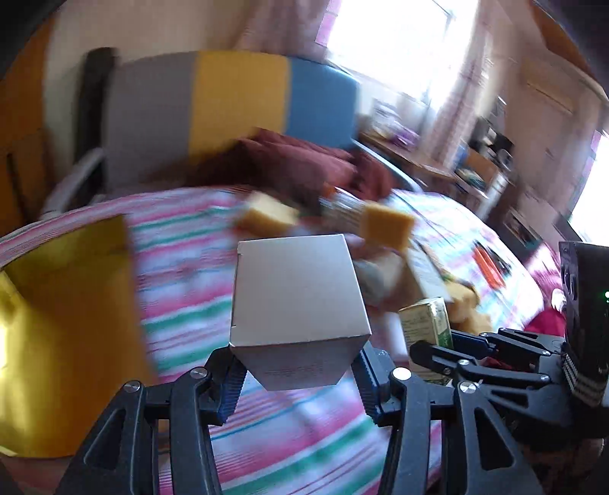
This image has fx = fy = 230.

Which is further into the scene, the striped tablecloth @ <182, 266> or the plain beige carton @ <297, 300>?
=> the striped tablecloth
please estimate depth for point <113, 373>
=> 156 mm
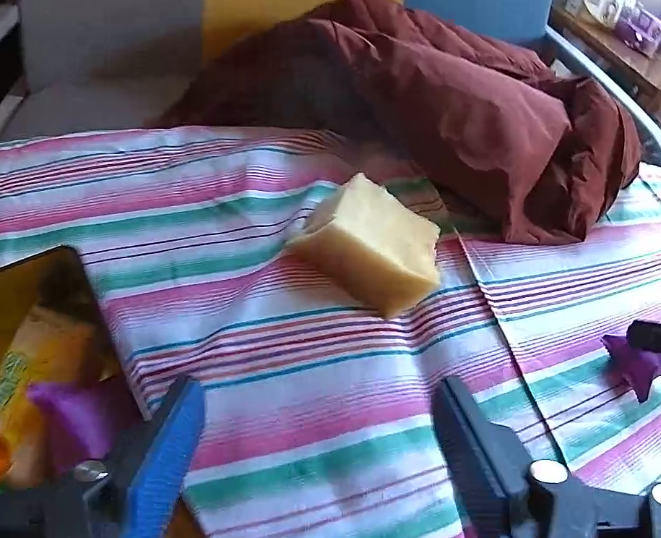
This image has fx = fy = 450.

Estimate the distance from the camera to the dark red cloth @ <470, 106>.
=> 312 mm
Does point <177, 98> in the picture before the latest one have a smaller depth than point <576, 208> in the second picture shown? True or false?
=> false
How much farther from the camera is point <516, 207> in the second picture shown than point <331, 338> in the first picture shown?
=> 225 mm
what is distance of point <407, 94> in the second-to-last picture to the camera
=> 1153 mm
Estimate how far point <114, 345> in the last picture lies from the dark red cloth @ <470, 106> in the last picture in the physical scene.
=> 289 mm
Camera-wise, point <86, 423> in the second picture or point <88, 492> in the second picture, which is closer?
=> point <88, 492> in the second picture
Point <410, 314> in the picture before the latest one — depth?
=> 187 mm
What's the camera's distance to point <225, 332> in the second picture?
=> 228 mm
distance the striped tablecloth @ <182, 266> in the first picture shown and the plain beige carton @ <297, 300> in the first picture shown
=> 231 mm
